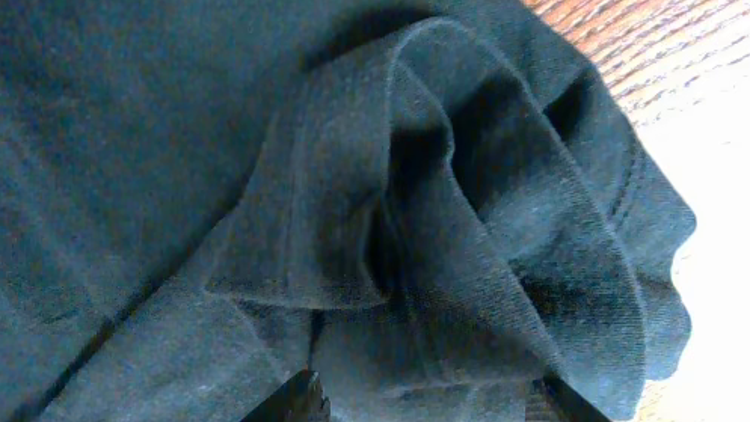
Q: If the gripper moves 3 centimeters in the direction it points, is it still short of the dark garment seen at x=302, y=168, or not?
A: no
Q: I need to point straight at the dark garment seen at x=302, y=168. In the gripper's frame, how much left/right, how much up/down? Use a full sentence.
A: It's 2.3 centimeters to the left and 4.1 centimeters up.
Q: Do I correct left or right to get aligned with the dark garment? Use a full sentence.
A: The dark garment is positioned to the gripper's left.
